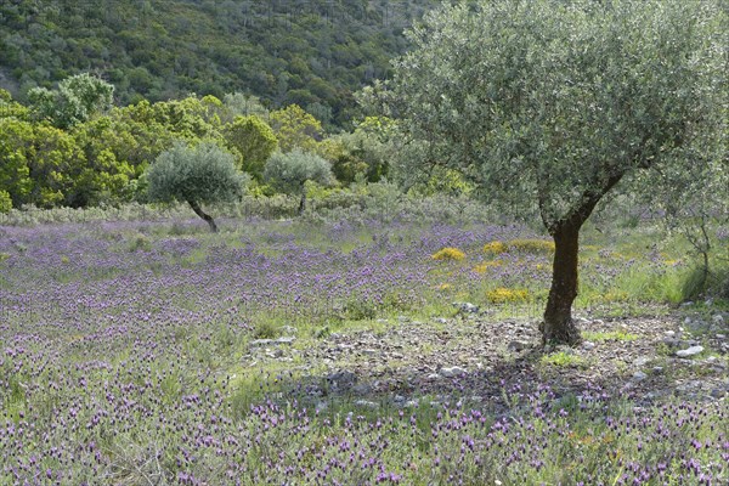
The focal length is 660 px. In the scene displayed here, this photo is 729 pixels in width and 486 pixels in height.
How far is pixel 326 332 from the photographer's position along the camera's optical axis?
416 inches

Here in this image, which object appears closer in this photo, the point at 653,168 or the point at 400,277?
the point at 653,168

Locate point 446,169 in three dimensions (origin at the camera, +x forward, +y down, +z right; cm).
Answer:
(854, -96, 107)

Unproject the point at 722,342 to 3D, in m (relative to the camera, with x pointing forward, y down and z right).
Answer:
(9.27, 1.40, 5.06)

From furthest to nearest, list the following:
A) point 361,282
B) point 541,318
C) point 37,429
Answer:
1. point 361,282
2. point 541,318
3. point 37,429

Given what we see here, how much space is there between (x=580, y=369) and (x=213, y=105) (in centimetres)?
7013

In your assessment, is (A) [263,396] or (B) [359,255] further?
(B) [359,255]

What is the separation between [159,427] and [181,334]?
477 cm

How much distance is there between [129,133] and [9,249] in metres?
34.4

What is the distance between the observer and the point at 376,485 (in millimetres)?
4500

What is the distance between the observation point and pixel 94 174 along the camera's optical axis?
4816 centimetres

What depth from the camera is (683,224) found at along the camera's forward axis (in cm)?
925

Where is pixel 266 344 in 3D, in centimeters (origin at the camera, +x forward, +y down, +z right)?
(1009, 156, -150)

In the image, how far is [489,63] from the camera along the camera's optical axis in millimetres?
7480

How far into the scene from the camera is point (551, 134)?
24.6 feet

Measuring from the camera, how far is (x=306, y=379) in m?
7.86

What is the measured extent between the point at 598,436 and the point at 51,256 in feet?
63.3

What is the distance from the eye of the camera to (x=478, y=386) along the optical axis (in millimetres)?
7438

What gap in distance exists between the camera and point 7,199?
4272 cm

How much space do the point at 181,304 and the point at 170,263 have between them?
6.54 metres

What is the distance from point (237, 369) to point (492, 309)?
17.8 feet

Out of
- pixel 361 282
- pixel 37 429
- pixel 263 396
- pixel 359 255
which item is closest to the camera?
pixel 37 429

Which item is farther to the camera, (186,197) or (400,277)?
(186,197)
